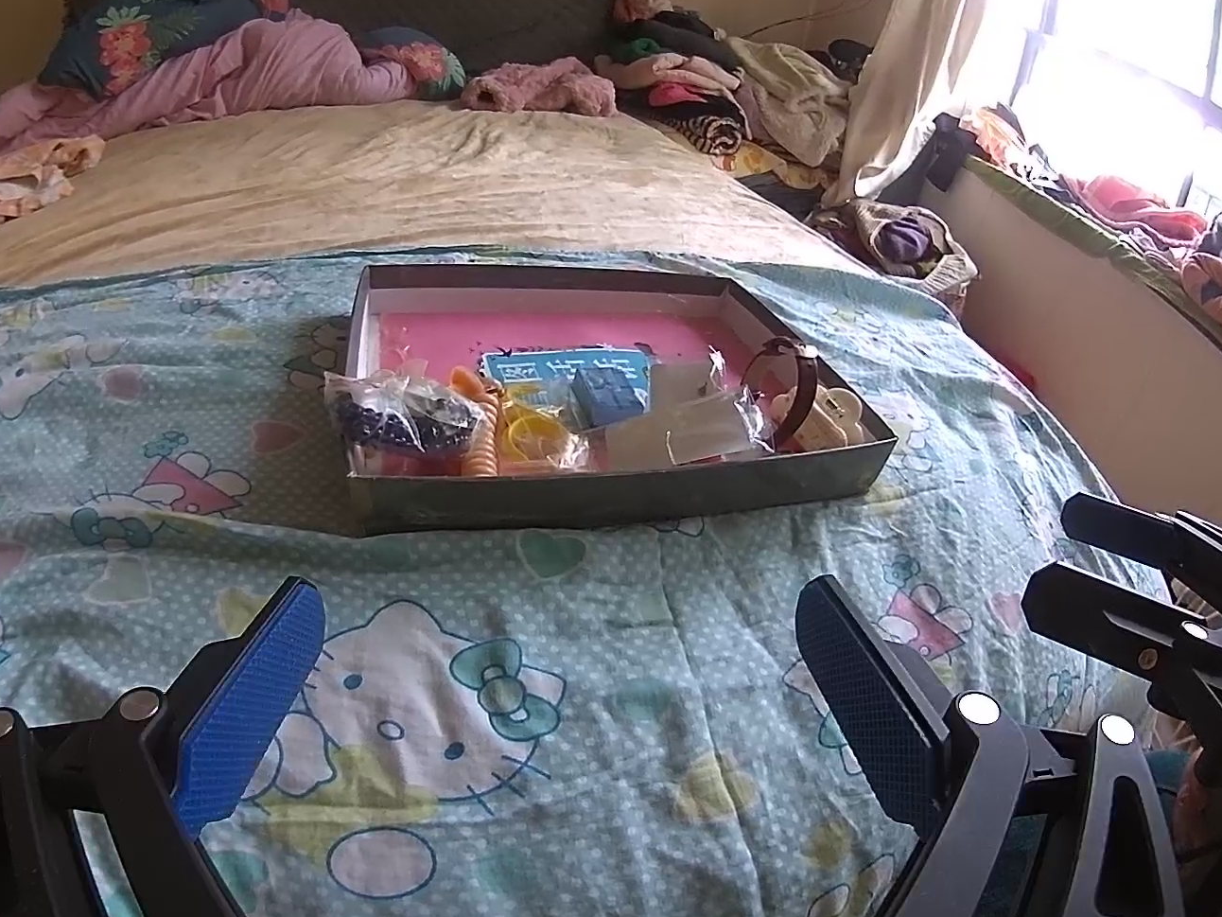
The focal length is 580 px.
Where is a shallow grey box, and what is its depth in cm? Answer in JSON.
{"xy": [565, 499], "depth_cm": 25.1}
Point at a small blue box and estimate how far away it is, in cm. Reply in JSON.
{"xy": [602, 392], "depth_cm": 31.9}
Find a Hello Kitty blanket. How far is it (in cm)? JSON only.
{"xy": [565, 759], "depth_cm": 18.4}
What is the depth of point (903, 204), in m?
1.679
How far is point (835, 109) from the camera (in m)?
1.537
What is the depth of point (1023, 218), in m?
1.292
